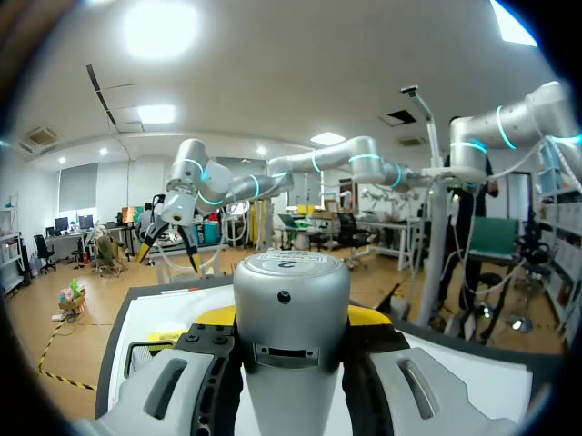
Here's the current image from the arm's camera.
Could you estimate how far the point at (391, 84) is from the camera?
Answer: Approximately 1761 mm.
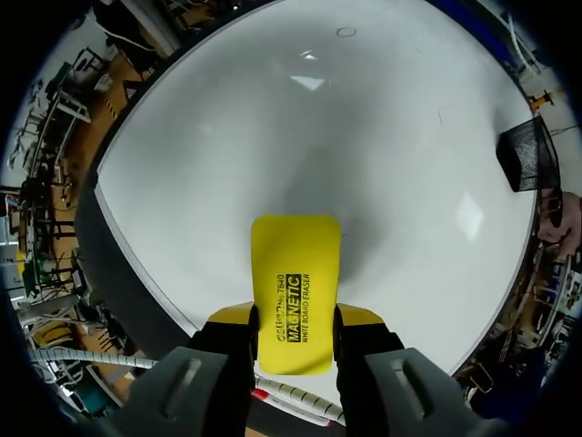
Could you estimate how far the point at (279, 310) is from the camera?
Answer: Approximately 92 mm.
